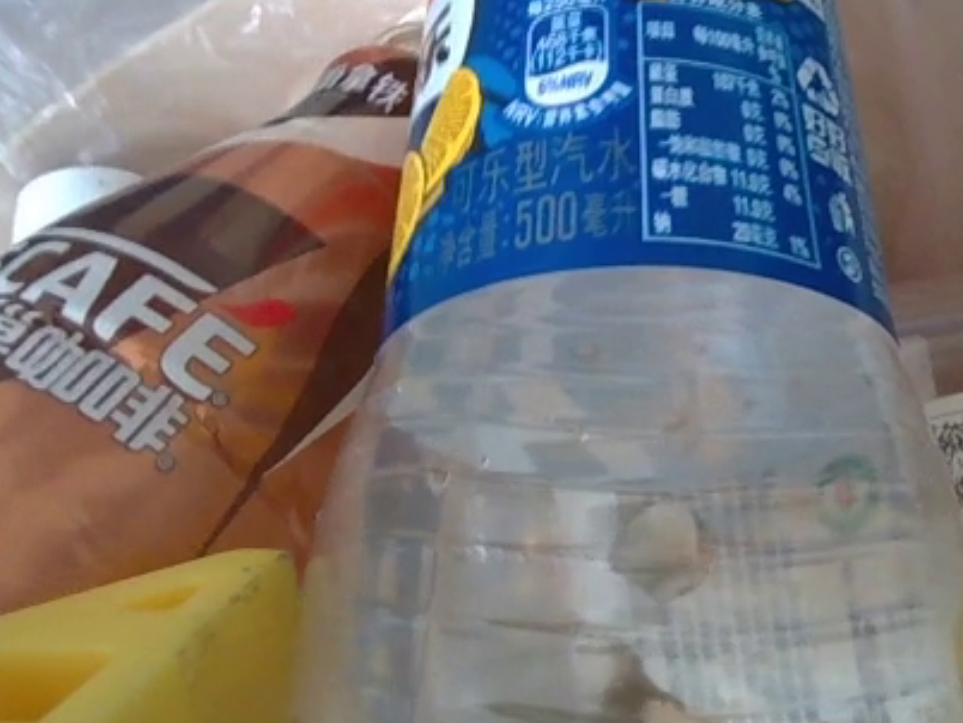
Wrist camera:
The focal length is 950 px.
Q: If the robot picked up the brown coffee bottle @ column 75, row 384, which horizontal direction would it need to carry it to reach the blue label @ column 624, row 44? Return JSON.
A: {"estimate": "right"}
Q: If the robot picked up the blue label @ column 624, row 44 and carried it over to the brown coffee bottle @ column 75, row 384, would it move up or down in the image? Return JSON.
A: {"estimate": "down"}
